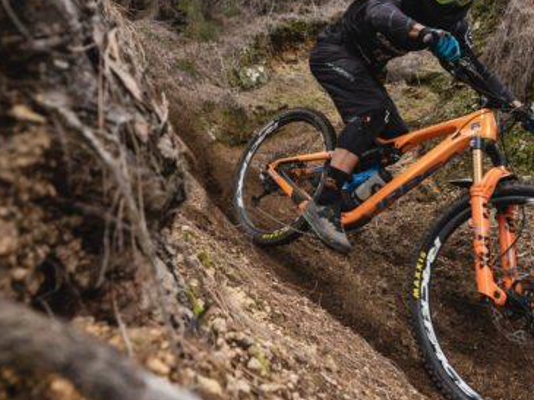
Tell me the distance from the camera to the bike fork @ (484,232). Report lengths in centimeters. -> 170.3 centimetres.
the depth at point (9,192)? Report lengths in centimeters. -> 91.2 centimetres.
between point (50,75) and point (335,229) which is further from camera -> Point (335,229).
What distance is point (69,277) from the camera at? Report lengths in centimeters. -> 100.4 centimetres.
